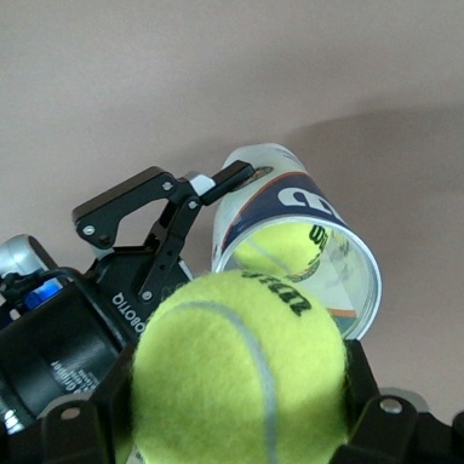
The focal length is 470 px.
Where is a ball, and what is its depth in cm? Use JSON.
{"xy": [240, 367], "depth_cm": 11.8}
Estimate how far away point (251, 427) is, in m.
0.114
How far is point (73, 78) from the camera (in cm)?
46.4
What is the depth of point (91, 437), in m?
0.101
